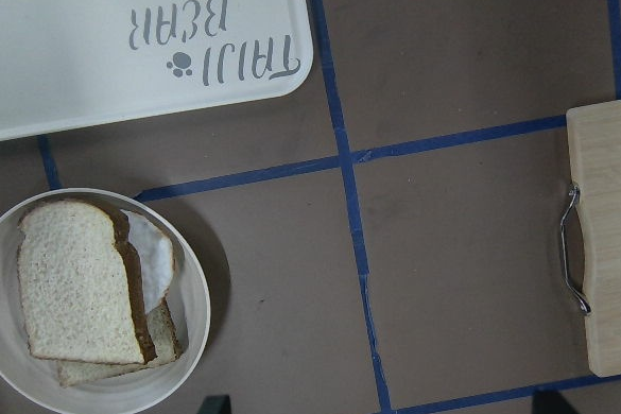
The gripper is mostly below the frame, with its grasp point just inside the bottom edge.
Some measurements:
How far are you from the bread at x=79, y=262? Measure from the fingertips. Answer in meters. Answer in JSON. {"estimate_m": 0.315}
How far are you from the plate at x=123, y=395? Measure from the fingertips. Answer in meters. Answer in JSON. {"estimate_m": 0.353}
